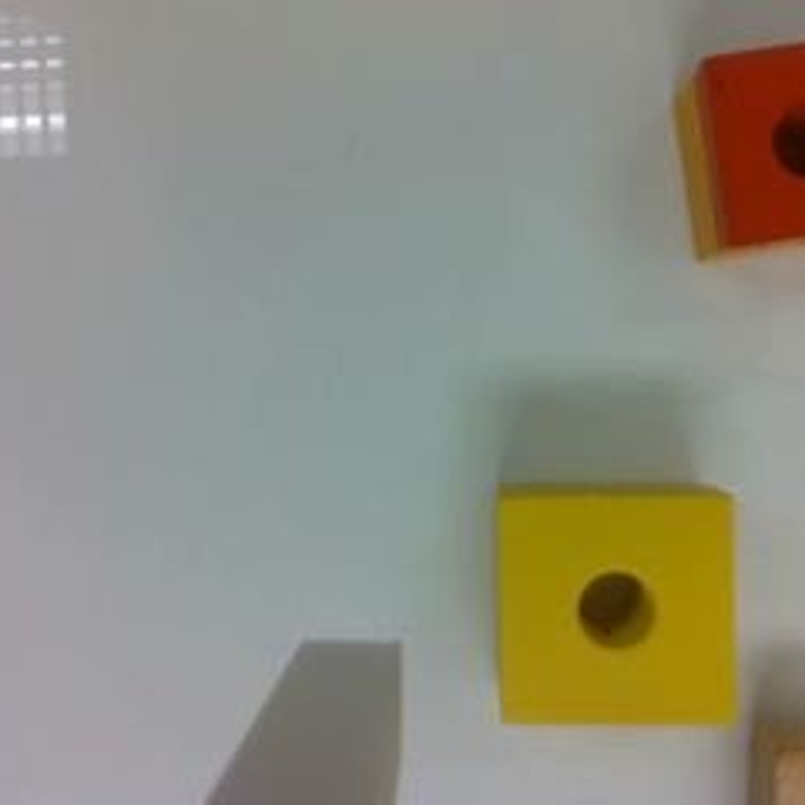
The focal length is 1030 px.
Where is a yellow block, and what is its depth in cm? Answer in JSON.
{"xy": [615, 575], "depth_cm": 23.3}
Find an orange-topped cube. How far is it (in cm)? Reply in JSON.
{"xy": [793, 129], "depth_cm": 22.7}
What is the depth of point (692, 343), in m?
0.24
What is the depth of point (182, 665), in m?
0.25
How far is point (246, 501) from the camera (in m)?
0.25
